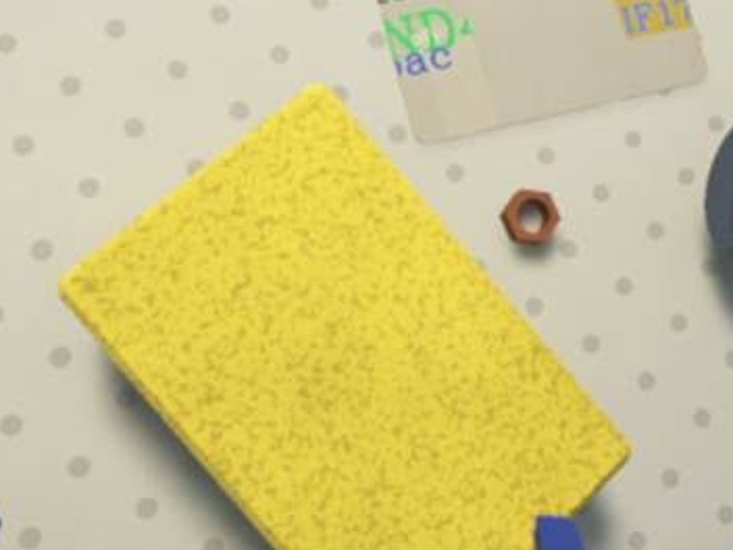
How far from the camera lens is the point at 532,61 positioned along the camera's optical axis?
20.7 centimetres

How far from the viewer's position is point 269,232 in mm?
164

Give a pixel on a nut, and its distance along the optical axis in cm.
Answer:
[542,205], 20.0 cm

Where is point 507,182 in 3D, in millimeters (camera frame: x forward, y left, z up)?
(205, -37, 24)

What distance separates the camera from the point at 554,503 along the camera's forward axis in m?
0.166

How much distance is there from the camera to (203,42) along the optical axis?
7.84 inches

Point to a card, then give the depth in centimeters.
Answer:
[536, 19], 20.8 centimeters

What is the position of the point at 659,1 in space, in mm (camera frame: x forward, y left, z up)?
(212, -81, 76)

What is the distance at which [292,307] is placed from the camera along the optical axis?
0.537 ft

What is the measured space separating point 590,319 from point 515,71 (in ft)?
0.224

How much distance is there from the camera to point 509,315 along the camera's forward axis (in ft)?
0.552

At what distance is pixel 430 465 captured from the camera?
6.46 inches

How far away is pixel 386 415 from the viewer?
16.4cm

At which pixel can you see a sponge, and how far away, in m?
(346,371), 0.164 m
